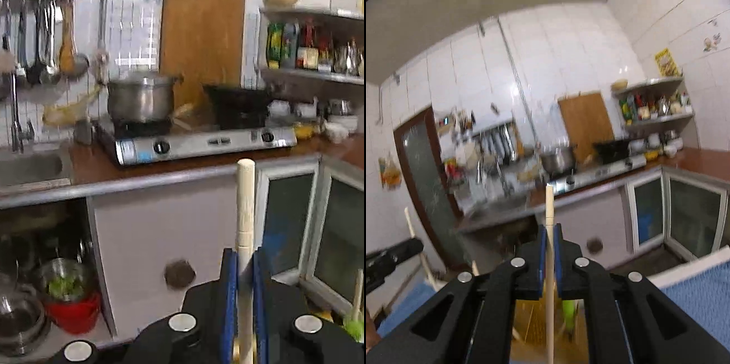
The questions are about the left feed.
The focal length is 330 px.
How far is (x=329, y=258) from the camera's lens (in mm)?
1318

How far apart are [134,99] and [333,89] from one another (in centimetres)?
128.9

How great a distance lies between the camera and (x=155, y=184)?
998mm

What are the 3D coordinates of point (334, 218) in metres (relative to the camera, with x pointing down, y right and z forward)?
(0.151, 0.618, 1.259)

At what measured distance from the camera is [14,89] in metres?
1.131

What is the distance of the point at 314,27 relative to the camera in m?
1.435

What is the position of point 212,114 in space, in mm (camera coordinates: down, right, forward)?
(-299, 134, 1458)

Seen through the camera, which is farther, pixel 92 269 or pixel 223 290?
pixel 92 269

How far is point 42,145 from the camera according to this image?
1.306m

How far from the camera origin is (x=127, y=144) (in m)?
1.019

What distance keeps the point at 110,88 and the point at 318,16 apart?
1.063m

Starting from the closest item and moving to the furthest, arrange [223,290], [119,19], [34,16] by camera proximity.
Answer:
[223,290]
[34,16]
[119,19]

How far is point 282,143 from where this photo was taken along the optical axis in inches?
49.11

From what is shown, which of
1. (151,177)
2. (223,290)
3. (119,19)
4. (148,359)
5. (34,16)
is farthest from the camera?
(119,19)

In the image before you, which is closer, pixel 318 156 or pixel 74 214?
pixel 74 214

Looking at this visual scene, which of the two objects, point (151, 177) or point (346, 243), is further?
point (346, 243)

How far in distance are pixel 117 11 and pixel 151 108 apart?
1.804ft

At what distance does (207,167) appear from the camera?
3.516 feet

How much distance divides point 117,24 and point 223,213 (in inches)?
36.41

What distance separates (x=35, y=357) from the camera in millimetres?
1025

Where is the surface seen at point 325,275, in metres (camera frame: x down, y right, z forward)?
(0.423, 0.627, 1.347)

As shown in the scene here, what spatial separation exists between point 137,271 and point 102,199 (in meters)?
0.323

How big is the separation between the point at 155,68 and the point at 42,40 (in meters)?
0.538
